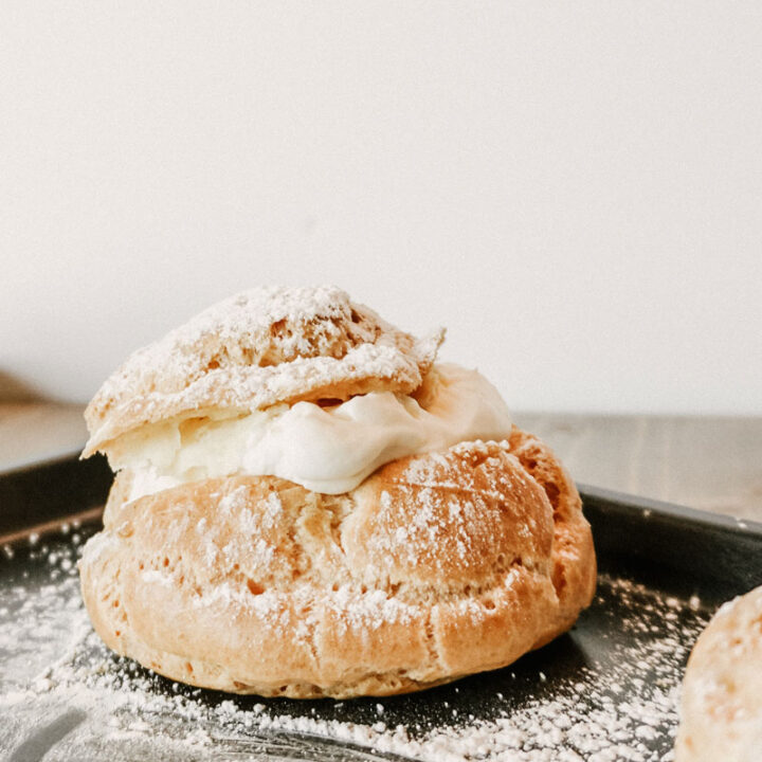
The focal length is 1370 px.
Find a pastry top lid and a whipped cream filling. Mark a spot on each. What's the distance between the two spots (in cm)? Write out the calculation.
Pastry top lid: pixel (260, 360), depth ≈ 23.0 cm
Whipped cream filling: pixel (315, 436), depth ≈ 21.5 cm
Offset across the image ≈ 1.6 cm
Depth offset = 23.0 - 21.5 = 1.5 cm
Distance = √(offset across the image² + depth offset²) = √(1.6² + 1.5²) = 2.2 cm
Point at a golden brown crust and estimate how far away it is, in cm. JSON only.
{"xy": [347, 574], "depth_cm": 21.7}
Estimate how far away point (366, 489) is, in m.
0.221
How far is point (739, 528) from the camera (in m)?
0.249
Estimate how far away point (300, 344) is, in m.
0.230
